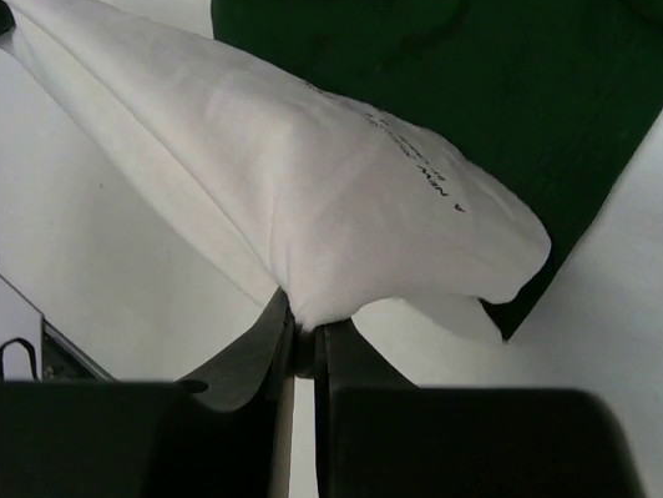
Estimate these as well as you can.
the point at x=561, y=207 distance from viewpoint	230 millimeters
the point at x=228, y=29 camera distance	300 millimeters
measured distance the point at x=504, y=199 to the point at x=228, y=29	198 millimeters
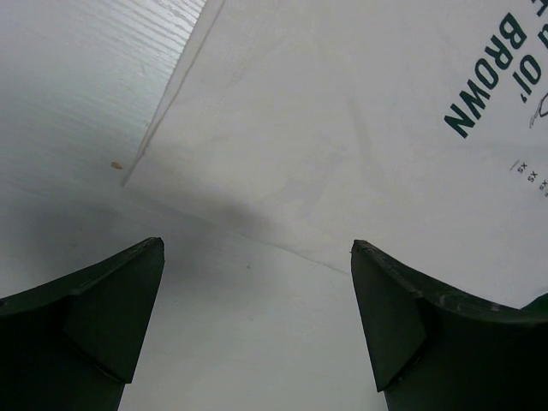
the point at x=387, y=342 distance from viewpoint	103 millimeters
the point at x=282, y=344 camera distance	278 millimeters
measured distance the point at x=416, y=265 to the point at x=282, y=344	137 millimeters
